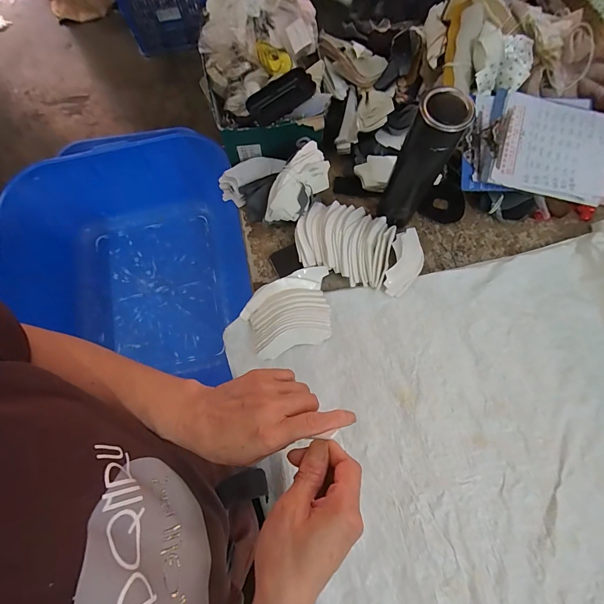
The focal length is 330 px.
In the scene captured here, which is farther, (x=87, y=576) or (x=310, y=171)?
(x=310, y=171)

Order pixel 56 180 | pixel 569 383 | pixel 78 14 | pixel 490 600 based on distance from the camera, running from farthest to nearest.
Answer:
pixel 78 14
pixel 56 180
pixel 569 383
pixel 490 600

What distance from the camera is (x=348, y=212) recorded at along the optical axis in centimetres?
56.4

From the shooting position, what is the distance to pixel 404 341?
20.81 inches

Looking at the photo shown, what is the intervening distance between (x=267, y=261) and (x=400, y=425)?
0.334 m

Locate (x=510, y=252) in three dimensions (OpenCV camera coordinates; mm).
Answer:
(361, -85, 577)

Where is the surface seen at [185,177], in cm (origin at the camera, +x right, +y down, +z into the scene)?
(-28.1, -30.0, 80.6)

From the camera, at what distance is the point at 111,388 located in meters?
0.278

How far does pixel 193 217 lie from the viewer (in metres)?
0.876

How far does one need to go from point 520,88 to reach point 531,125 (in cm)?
6.2

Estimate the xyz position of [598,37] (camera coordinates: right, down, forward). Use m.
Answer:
(0.471, -0.420, 0.531)

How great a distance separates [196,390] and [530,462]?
1.588 ft

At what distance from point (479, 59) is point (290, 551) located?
2.244 ft

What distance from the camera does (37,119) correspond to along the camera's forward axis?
154.9 cm

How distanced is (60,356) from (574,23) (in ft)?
2.783

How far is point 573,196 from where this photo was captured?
571mm

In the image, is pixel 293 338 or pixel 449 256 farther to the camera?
pixel 449 256

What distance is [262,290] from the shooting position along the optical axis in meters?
0.526

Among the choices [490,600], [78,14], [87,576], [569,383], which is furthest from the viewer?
[78,14]

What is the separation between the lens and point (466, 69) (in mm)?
536

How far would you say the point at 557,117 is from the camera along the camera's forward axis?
22.01 inches

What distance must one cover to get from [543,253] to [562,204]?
0.339 ft

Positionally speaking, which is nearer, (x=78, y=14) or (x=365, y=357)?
(x=365, y=357)
